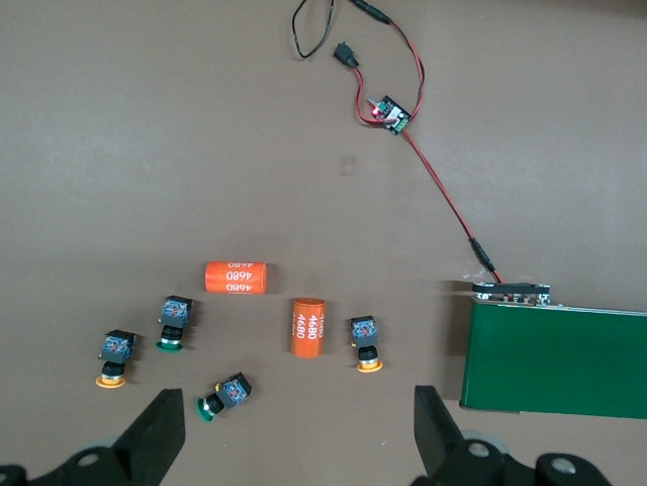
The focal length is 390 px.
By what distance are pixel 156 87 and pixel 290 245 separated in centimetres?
30.0

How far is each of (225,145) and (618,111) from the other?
58.2 centimetres

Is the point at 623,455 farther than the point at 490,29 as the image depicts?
Yes

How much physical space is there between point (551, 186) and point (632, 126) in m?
0.147

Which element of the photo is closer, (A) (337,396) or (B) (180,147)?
(B) (180,147)

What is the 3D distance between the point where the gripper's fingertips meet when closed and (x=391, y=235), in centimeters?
44.7

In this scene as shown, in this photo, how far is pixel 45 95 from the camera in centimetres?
56.0

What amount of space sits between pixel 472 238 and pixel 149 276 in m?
0.492

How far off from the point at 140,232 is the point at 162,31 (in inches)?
11.42

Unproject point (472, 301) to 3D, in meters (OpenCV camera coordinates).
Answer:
(0.203, 0.075, 0.543)

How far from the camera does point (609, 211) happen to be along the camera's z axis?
59.0 centimetres

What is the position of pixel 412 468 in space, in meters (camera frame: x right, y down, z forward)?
(0.139, 0.355, 0.626)

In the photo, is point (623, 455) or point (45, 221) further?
point (623, 455)

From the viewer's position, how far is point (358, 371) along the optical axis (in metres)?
0.611

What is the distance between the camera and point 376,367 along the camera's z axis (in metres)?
0.581

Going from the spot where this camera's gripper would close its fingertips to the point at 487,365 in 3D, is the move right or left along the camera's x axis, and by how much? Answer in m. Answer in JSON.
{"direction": "right", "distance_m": 0.234}

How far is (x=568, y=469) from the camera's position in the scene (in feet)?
0.306

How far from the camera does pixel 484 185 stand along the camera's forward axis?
1.917 feet

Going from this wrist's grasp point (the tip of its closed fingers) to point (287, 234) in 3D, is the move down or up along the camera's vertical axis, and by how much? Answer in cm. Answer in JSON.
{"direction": "up", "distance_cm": 8.2}

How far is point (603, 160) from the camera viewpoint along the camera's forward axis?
1.913 feet

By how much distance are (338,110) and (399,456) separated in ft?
1.789

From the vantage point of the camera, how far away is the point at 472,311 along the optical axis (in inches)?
21.37

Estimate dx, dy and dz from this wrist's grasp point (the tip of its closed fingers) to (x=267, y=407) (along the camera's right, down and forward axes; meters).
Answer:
(-0.083, 0.189, 0.450)

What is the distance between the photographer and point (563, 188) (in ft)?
1.923

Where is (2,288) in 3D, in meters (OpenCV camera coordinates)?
(-0.490, 0.061, 0.587)
